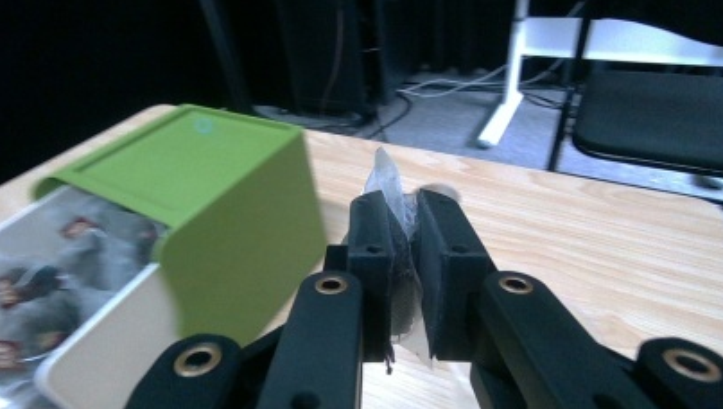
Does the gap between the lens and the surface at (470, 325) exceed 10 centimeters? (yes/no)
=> no
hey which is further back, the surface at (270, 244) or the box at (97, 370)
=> surface at (270, 244)
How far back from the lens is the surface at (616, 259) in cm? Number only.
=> 32
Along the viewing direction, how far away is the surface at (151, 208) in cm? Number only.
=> 23
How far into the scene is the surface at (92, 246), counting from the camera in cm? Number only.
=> 25
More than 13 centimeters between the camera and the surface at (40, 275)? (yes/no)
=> yes
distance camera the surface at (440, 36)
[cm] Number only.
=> 205
